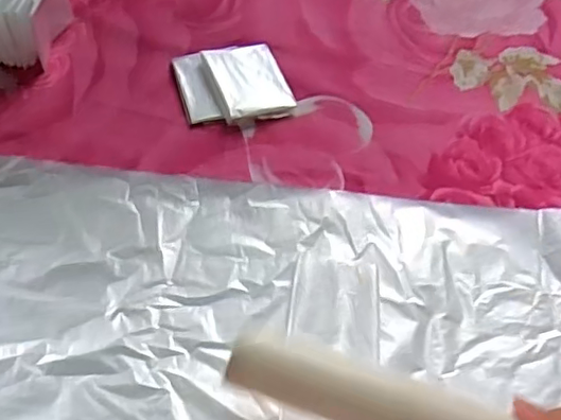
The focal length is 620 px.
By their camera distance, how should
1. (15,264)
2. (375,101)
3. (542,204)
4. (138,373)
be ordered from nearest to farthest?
(138,373) → (15,264) → (542,204) → (375,101)

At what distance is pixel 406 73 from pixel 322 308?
0.865 feet

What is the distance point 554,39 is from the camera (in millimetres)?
629

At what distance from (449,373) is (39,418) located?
26.5 cm

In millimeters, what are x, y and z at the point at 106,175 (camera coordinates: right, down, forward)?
(-137, -27, 485)

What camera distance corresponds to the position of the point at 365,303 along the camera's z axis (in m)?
0.44

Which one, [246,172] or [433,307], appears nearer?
[433,307]

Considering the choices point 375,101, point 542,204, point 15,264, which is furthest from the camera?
point 375,101

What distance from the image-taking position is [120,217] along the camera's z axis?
0.47m

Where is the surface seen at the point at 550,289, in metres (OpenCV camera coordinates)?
(0.195, 0.057, 0.459)

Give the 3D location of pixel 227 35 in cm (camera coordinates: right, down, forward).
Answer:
(-5.2, -17.0, 60.7)

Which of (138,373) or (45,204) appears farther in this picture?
(45,204)

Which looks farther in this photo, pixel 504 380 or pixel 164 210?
pixel 164 210

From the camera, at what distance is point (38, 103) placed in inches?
21.22

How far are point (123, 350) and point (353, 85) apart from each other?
31.8 cm

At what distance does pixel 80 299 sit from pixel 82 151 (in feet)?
0.45

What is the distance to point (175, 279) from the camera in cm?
44.2

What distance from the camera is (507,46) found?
62.3cm

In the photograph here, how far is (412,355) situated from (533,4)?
429 mm

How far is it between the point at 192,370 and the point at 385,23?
40.1cm

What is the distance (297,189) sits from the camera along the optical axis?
494 millimetres

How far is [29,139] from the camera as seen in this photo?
510mm

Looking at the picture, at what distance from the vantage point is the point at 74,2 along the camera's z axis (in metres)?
0.62
